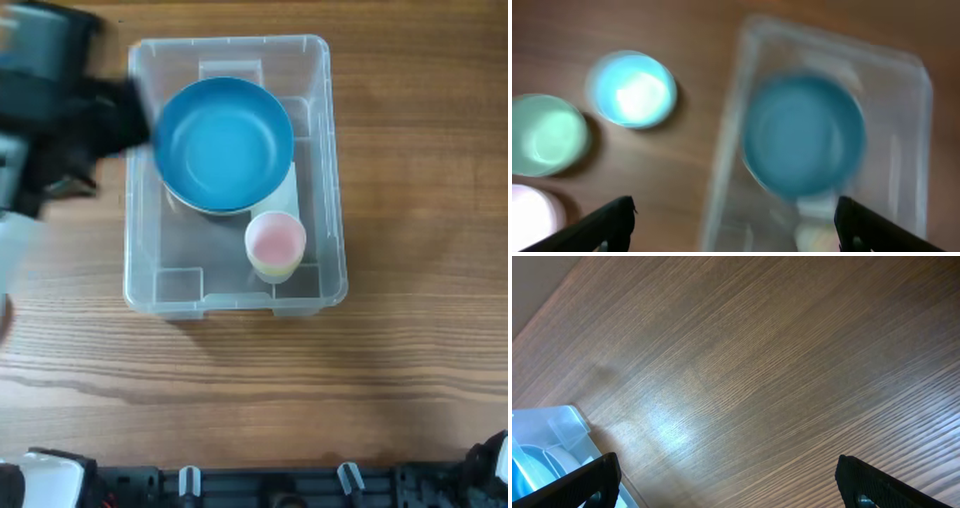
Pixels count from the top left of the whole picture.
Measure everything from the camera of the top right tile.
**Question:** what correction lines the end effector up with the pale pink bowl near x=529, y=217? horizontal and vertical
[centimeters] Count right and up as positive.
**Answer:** -31.9, -20.6

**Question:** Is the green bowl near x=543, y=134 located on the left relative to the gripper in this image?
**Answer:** yep

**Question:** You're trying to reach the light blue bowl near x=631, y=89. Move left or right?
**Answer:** left

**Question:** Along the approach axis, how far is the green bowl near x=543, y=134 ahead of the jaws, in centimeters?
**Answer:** 25.7

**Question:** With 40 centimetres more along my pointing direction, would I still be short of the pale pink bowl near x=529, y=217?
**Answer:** nope

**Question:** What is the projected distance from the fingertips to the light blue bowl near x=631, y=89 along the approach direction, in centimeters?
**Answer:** 32.0

